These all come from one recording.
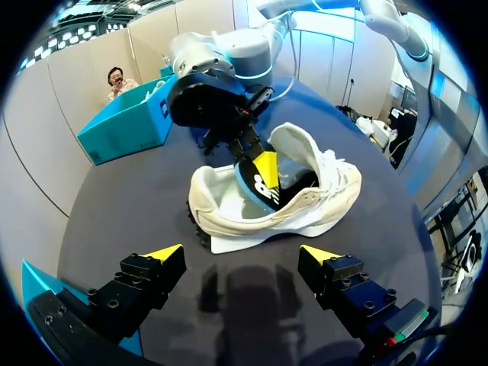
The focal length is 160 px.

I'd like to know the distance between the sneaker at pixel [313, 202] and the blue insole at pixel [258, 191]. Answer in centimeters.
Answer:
Looks like 6.9 cm.
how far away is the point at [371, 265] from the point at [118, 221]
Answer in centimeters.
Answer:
Best guess: 48.1 cm.
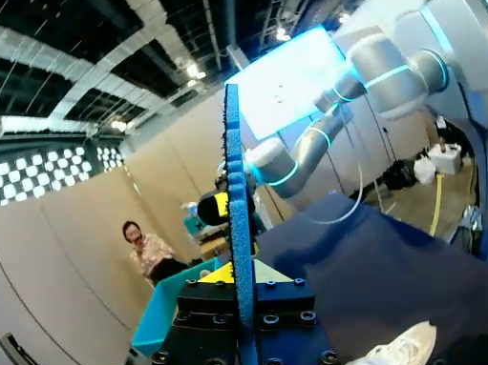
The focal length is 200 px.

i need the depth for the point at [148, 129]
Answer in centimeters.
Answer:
About 639.5 cm from the camera.
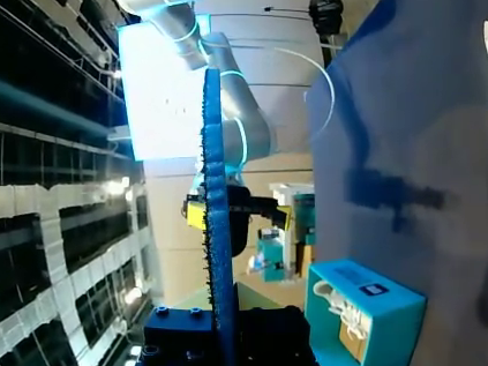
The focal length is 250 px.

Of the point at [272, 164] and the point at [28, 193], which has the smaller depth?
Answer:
the point at [272, 164]
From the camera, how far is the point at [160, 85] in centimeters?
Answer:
Somewhere near 149.8 cm.
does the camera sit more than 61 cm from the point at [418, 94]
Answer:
no
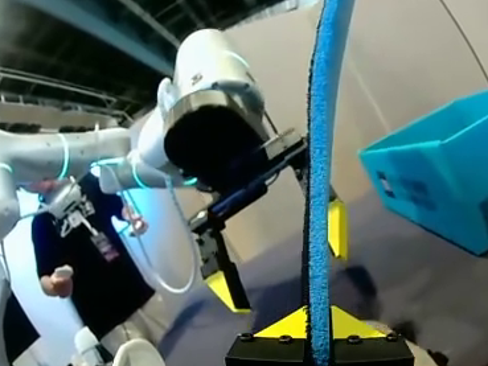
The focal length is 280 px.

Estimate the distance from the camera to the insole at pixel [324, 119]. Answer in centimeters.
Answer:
Maybe 8.2 cm.
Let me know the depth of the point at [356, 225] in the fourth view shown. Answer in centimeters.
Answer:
The point at [356, 225] in the fourth view shown sits about 57.6 cm away.
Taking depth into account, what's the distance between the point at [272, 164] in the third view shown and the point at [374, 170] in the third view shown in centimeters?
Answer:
About 172.2 cm, straight-line.
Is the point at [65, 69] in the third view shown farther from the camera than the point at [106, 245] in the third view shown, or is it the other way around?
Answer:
That would be the point at [106, 245] in the third view shown.
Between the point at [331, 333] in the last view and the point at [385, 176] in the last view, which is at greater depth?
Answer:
That would be the point at [385, 176] in the last view.
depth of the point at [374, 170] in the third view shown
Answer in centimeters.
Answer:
Looks like 55.9 cm.
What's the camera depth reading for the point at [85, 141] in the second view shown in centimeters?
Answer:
Looks like 503.2 cm.
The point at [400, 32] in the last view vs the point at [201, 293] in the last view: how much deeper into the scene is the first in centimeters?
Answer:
Roughly 60.2 cm farther from the camera.
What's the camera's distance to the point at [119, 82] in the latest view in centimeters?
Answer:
566.1 cm from the camera.
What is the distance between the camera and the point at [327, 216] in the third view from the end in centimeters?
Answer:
87.2 cm.
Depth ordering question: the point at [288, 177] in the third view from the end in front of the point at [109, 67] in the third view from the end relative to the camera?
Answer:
yes
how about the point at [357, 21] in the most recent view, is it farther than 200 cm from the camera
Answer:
no
